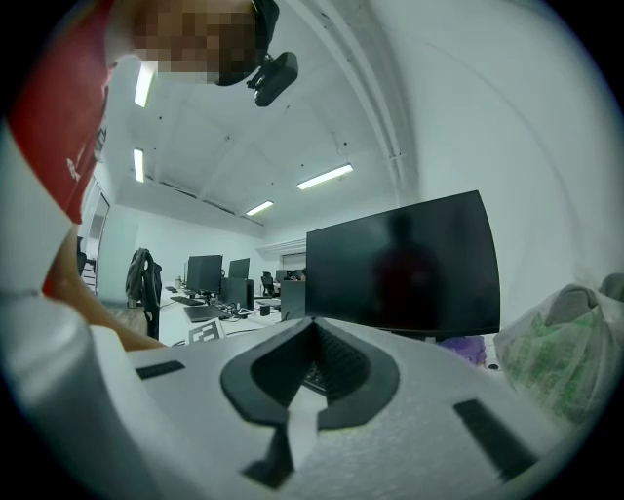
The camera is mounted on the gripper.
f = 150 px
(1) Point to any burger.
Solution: can't see any burger
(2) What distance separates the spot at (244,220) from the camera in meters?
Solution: 5.08 m
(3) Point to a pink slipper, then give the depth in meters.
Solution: not in this picture
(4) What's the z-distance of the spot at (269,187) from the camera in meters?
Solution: 3.71 m
